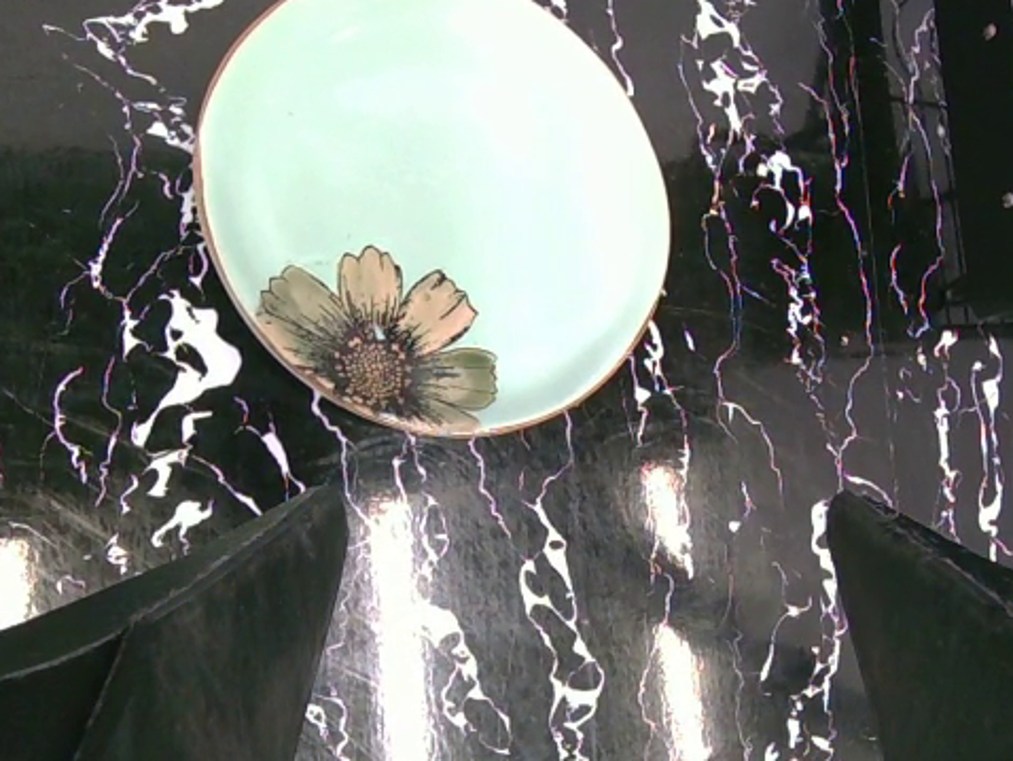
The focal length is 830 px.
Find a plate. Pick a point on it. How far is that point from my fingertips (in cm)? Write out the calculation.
Where the fingertips would meet: at (592, 507), depth ≈ 14.9 cm
Plate: at (433, 189), depth ≈ 35.1 cm
Forward = object depth − fingertip depth = 35.1 − 14.9 = 20.2 cm
Right of the fingertips ≈ -7.0 cm
Down from the fingertips ≈ -10.9 cm
Total distance = √(forward² + right² + down²) = √(20.2² + (-7.0)² + (-10.9)²) = 24.0 cm
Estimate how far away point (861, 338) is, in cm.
46.6
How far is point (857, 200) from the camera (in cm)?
47.3
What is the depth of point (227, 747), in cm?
10.0
